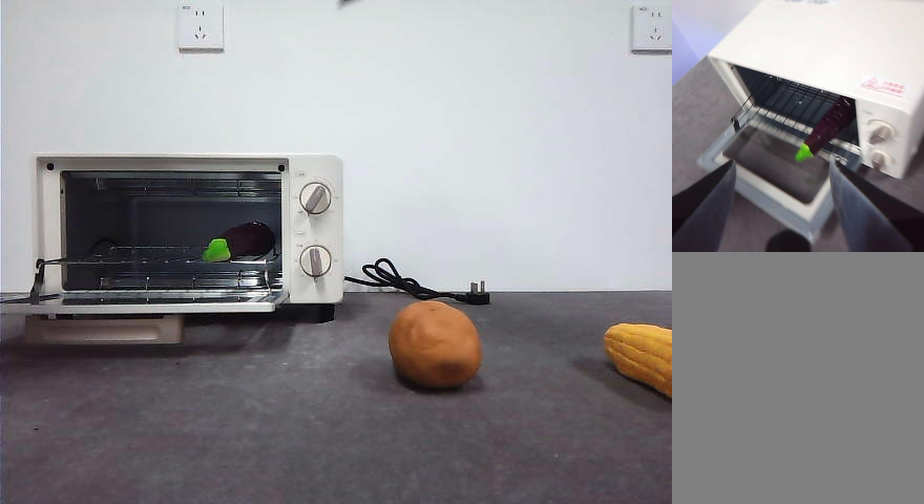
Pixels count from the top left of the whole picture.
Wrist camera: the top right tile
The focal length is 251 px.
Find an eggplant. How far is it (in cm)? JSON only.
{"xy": [830, 125], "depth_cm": 40.8}
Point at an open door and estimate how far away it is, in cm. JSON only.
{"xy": [770, 176], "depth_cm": 50.4}
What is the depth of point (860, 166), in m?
0.47
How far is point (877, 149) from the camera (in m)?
0.38
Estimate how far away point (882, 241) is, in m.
0.08
